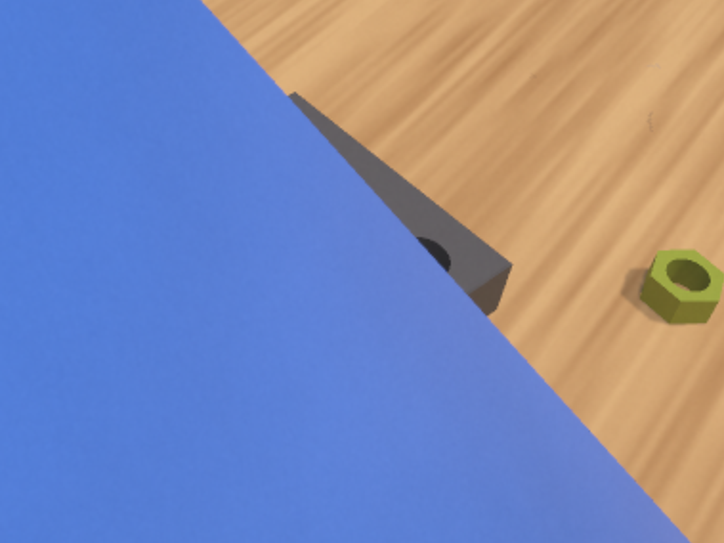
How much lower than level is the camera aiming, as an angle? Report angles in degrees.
~47°

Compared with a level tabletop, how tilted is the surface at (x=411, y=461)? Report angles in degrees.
~50°

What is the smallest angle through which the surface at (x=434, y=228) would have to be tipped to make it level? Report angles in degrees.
~1°

